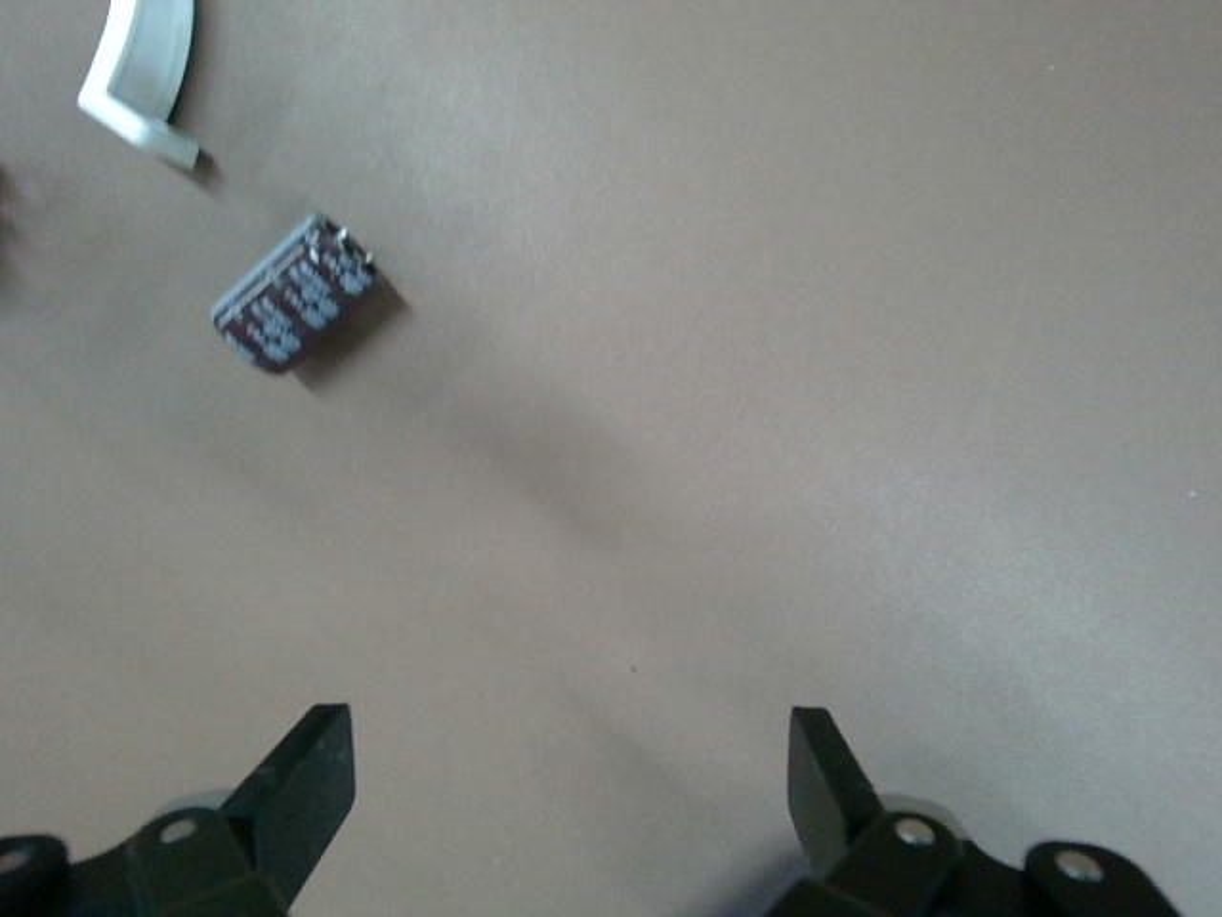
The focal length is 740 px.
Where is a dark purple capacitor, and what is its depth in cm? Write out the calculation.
Pixel: (296, 295)
Edge pixels: (259, 259), (329, 330)
Apparent size = √((329 − 259)² + (330 − 259)²) = 100 px
Real size ≈ 2.9 cm
Depth = focal length × real size ÷ apparent size = 740 × 2.9 ÷ 100 = 21.5 cm
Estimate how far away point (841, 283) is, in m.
0.242
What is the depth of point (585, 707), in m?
0.263
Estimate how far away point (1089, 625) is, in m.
0.250
